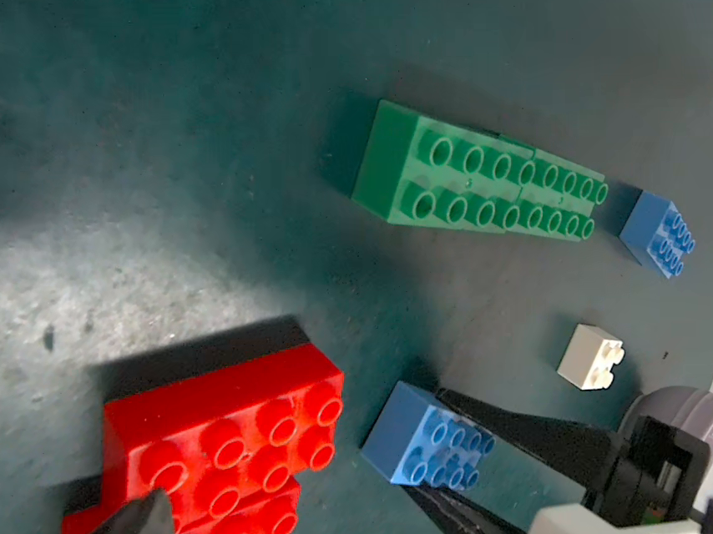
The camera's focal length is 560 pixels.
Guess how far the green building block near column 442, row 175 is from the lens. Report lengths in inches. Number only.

7

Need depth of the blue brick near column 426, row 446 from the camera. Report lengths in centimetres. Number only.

23

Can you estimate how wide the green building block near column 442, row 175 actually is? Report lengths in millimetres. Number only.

30

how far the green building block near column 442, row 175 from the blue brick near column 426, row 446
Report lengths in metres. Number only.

0.11

